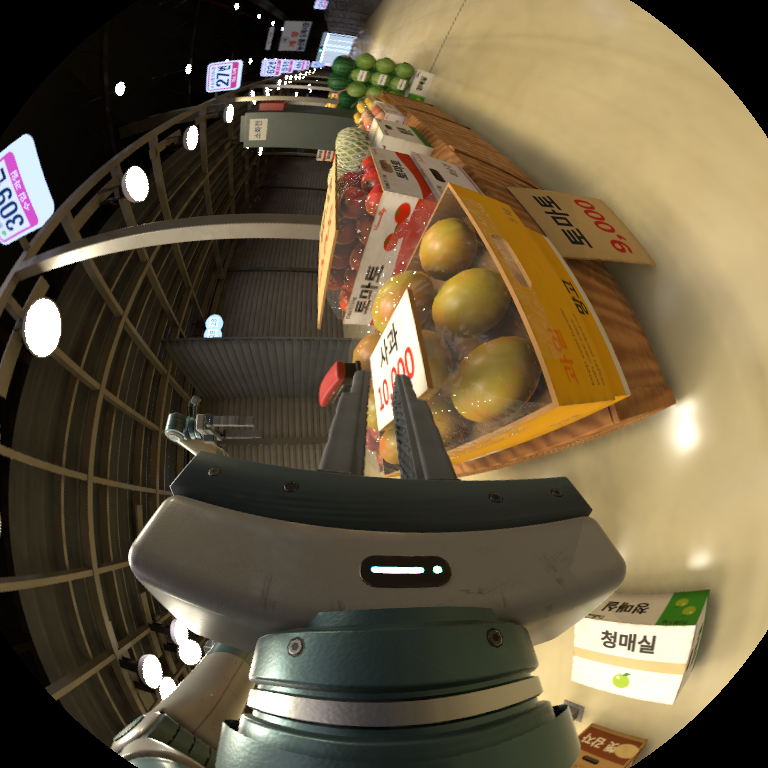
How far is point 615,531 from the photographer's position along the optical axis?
0.547 meters

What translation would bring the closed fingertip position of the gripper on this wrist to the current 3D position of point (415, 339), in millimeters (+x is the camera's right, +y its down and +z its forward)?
(29, -40, 20)

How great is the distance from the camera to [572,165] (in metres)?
0.606

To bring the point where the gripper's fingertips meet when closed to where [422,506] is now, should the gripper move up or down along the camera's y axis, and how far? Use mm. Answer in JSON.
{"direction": "down", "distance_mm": 30}

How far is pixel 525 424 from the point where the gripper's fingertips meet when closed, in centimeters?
13.1

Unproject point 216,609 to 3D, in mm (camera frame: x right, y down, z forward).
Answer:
(-32, 43, 33)

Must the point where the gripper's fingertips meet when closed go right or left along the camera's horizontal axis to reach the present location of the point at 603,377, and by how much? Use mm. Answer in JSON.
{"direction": "right", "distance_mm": 222}

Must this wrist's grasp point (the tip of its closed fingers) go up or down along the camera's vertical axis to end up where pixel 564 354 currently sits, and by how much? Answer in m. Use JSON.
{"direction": "up", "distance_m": 0.028}

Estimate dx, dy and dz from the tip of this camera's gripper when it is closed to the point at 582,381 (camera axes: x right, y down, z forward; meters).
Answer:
(0.176, -0.005, -0.011)

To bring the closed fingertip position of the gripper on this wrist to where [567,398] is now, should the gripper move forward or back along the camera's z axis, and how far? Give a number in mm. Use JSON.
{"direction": "back", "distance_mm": 27}

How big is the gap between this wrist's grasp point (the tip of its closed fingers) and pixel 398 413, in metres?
0.051

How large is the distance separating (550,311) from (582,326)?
5.6cm

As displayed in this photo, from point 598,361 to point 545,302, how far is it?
0.278ft

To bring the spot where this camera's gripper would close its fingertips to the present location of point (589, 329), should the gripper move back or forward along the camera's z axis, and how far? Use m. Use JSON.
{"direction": "forward", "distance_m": 0.074}

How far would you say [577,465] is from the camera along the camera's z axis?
29.09 inches

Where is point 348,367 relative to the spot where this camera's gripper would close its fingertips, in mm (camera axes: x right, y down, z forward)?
(-54, -29, 228)

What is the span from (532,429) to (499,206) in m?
0.308

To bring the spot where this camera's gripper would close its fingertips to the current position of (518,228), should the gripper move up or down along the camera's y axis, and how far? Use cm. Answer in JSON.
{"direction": "up", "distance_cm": 21.0}

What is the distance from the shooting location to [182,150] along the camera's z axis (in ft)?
6.313

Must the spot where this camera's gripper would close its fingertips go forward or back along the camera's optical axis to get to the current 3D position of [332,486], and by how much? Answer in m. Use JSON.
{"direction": "back", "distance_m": 0.137}
